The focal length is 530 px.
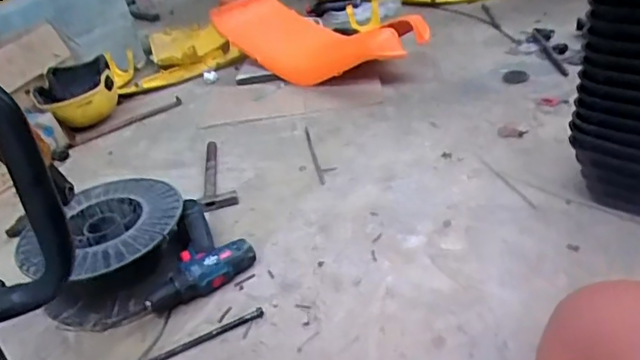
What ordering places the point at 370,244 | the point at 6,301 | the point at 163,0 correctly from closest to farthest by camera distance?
the point at 6,301 < the point at 370,244 < the point at 163,0

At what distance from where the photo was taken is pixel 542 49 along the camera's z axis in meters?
1.854

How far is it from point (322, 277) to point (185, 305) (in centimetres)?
22.2

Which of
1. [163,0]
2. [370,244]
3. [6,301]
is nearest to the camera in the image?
[6,301]

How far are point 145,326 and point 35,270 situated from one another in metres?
0.192

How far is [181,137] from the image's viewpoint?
1450 millimetres

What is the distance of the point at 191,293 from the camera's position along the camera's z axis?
2.758 ft

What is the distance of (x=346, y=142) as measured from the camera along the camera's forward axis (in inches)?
51.23

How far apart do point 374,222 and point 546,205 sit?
1.028 ft

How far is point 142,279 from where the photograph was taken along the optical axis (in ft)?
2.930

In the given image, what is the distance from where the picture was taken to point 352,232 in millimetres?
974

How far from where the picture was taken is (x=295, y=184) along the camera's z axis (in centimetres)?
114.8

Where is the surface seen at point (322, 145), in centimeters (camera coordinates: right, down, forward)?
(0.5, -8.2, 128.7)

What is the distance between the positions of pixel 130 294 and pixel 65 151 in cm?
70.3

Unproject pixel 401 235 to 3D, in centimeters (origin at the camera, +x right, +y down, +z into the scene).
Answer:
(14.4, 9.9, 94.6)

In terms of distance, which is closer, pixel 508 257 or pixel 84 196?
pixel 508 257

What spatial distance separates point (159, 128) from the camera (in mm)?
1564

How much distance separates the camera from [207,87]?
1752 mm

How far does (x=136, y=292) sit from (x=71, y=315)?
4.04 inches

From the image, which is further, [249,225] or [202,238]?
[249,225]

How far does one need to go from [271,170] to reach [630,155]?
71.1 cm

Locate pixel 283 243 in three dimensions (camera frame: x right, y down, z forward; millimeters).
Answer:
(-66, 114, 960)

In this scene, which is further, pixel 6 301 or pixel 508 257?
pixel 508 257
